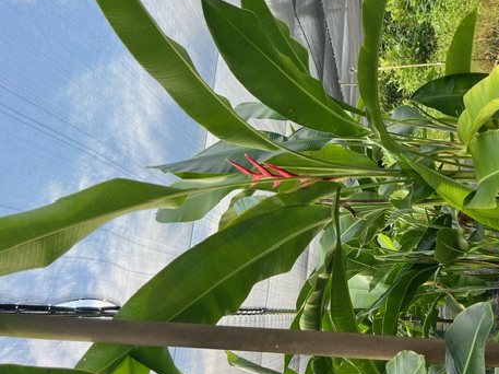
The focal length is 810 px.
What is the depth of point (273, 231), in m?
2.45
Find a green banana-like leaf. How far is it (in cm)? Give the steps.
Location: (217, 273)
Opposite edges: (78, 367), (327, 208)
Size in pixels = sqrt((327 - 78)^2 + (367 - 208)^2) = 295 px
True size: about 83.2 cm
Depth = focal length * true size / size in pixels = 810 * 83.2 / 295 = 228.4 cm
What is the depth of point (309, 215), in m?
2.54
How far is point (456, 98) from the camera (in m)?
2.79
